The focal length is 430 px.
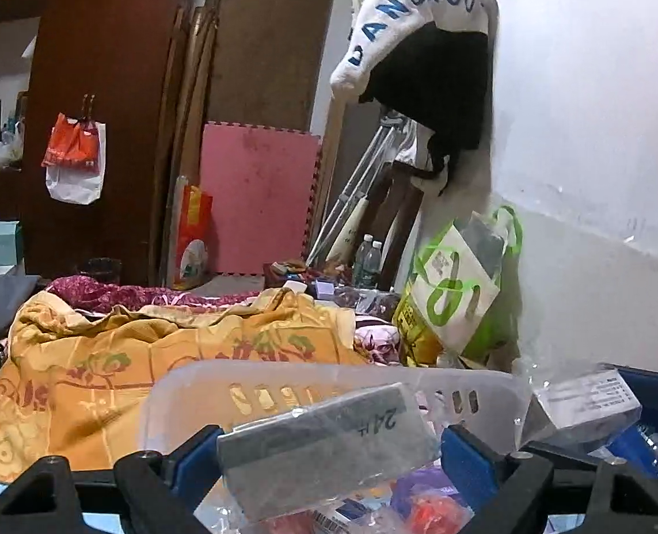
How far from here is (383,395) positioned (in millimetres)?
144

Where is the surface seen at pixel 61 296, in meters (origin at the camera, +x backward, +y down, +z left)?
(-1.018, 0.054, 0.735)

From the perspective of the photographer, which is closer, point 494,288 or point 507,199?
point 494,288

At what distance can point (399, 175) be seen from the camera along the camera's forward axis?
1649 millimetres

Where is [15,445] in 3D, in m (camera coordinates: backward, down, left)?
(-0.564, 0.289, 0.562)

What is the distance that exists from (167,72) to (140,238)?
885mm

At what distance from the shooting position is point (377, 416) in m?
0.140

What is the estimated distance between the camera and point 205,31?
7.300 ft

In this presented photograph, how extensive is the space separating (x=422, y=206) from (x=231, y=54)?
1689mm

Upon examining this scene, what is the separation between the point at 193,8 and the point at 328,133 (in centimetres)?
119.2

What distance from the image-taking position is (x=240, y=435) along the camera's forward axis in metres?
0.126

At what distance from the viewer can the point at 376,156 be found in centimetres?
175.7

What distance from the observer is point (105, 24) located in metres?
1.731

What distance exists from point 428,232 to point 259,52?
174.6 centimetres

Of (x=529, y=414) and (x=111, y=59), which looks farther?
(x=111, y=59)

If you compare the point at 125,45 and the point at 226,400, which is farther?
the point at 125,45

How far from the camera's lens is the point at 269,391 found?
0.841 ft

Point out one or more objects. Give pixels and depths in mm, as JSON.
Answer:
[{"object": "orange floral sheet", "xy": [102, 363], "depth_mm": 805}, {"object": "grey box", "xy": [326, 459], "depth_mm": 130}, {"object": "translucent white basket", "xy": [194, 392], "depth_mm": 233}]
